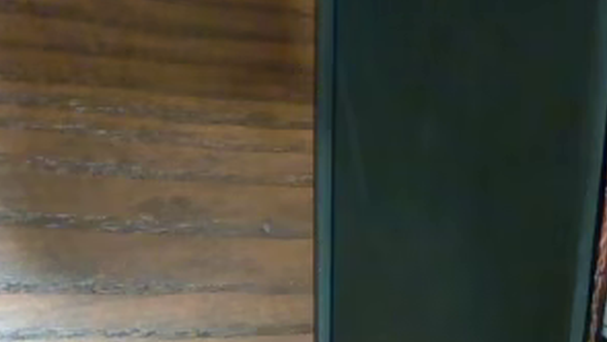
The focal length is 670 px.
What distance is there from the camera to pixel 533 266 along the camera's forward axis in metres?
0.083

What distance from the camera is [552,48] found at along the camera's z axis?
7.9 centimetres

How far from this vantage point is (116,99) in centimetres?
13.4

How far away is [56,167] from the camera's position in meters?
0.133

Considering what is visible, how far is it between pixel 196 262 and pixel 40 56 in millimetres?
49

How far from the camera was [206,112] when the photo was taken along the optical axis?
14.0cm

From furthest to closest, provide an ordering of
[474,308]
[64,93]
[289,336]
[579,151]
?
1. [289,336]
2. [64,93]
3. [474,308]
4. [579,151]

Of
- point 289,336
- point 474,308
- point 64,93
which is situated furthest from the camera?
point 289,336

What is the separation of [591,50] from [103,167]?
0.095m

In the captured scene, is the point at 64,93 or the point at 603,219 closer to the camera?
the point at 603,219

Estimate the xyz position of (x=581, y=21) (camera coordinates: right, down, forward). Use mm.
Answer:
(32, -17, 74)

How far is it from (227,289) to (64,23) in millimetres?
60

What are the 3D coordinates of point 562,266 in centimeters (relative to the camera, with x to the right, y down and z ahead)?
(3.2, 1.2, 7.8)

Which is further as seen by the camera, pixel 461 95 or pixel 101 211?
pixel 101 211

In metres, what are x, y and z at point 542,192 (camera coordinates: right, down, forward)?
(0.030, 0.003, 0.081)

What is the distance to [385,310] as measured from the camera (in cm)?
12.5

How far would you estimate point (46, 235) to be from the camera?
134 millimetres

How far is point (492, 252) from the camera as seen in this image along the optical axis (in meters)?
0.091

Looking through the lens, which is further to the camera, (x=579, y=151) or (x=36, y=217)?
(x=36, y=217)

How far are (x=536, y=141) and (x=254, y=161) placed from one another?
74mm

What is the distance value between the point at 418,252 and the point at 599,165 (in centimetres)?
4.2

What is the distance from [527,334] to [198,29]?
8.7 cm

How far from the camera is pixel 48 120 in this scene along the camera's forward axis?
0.131m
